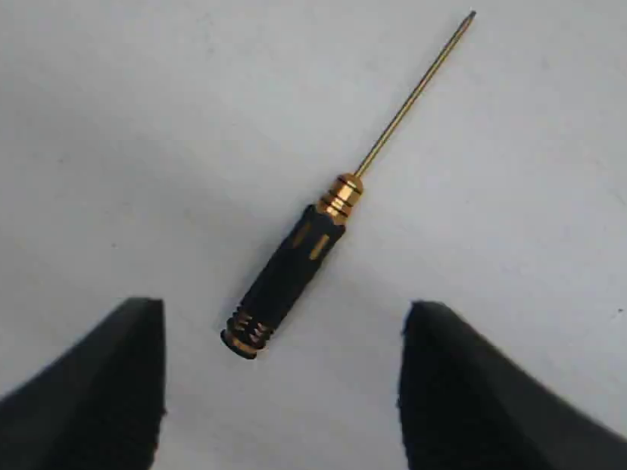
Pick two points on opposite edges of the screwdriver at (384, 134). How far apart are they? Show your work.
Physical span ≈ 16.8 cm
Edges: (233, 351), (468, 14)
Span in the image = √((468 - 233)² + (351 - 14)²) = 411 px
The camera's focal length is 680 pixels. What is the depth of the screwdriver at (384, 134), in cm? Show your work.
Depth = focal length × physical span / span in the image = 680 × 16.8 / 411 = 27.8 cm
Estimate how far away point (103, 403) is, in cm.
8.6
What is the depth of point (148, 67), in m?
0.293
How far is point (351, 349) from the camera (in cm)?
28.4
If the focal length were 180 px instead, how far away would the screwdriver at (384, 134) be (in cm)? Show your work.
Depth = focal length × physical span / span in the image = 180 × 16.8 / 411 = 7.4 cm
